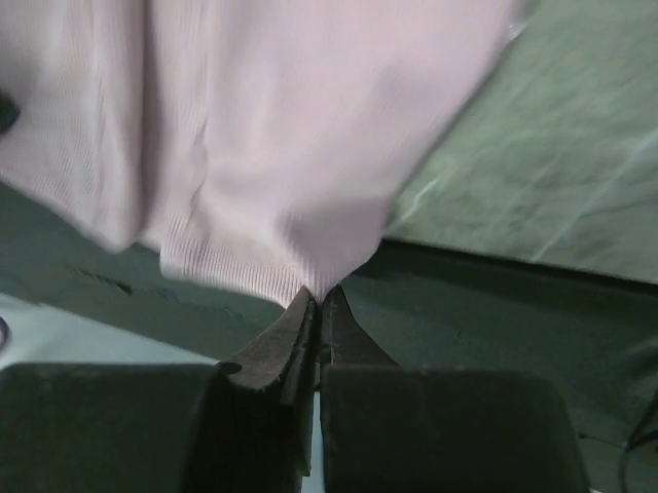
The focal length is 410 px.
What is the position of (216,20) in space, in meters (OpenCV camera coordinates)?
(-0.037, -0.069, 0.124)

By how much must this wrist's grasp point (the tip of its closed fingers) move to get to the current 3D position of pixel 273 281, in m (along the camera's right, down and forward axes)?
(-0.020, -0.004, 0.012)

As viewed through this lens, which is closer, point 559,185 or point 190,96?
point 559,185

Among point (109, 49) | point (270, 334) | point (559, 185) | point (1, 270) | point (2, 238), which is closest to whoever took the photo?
point (270, 334)

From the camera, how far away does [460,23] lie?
0.328ft

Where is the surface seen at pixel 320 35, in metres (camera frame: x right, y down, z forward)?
(-0.005, -0.060, 0.115)

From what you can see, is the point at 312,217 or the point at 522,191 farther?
the point at 312,217

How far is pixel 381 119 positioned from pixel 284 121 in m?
0.034

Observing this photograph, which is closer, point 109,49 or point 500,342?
point 109,49

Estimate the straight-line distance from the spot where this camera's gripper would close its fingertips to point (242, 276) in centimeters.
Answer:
4.0

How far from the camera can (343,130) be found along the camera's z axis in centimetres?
12.8

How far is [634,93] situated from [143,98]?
0.523 feet

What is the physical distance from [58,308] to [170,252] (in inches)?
8.71

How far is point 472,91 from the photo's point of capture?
10.9 cm

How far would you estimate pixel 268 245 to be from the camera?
0.159 metres

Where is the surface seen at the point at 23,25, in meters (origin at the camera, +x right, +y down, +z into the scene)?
(-0.123, -0.086, 0.157)

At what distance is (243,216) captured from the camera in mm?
162

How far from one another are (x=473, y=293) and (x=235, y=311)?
13.0 cm

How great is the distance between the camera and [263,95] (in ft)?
0.435

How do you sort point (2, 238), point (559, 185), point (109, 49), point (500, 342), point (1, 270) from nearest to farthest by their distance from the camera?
1. point (559, 185)
2. point (109, 49)
3. point (500, 342)
4. point (2, 238)
5. point (1, 270)

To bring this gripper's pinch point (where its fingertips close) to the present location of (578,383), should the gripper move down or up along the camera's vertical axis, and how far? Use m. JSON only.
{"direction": "down", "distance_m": 0.039}

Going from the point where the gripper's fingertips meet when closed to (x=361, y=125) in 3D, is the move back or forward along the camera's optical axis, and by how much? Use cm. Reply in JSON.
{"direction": "back", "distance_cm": 2.5}

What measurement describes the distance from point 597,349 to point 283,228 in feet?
0.414

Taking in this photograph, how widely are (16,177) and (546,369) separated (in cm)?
27.0

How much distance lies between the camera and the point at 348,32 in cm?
11.2

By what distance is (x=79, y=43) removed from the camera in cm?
15.0

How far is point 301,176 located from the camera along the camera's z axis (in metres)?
0.142
